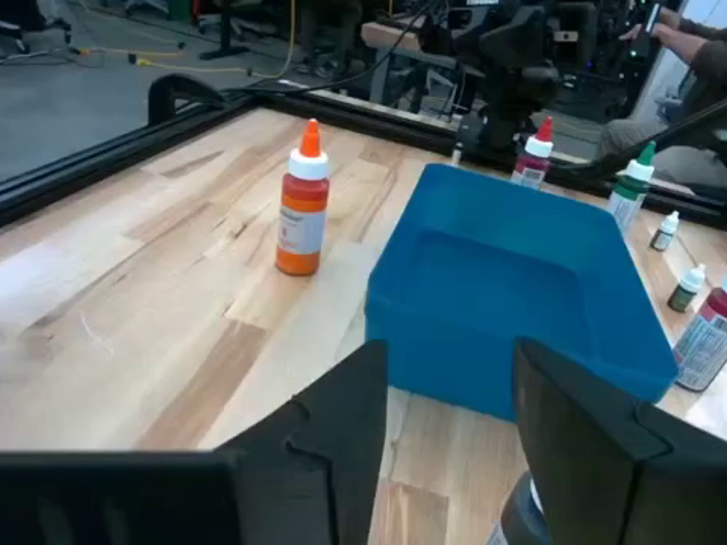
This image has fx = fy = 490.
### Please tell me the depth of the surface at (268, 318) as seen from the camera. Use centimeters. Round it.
It's 35 centimeters away.

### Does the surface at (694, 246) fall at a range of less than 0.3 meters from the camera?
no

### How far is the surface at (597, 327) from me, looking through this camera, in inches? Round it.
Somewhere near 15 inches.

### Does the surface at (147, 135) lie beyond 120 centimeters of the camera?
no

